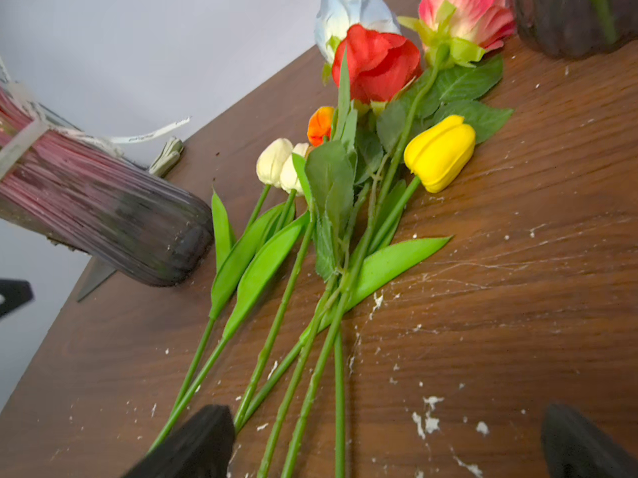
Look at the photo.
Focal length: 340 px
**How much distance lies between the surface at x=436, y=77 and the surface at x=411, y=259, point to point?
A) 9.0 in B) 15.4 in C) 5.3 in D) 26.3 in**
C

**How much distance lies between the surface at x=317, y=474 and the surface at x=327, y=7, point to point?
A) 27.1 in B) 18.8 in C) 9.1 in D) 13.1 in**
D

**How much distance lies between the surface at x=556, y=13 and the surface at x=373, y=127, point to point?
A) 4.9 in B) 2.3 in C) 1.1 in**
A

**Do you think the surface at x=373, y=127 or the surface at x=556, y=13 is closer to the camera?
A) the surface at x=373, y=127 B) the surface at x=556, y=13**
B

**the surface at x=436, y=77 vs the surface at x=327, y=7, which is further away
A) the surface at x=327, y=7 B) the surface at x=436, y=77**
A

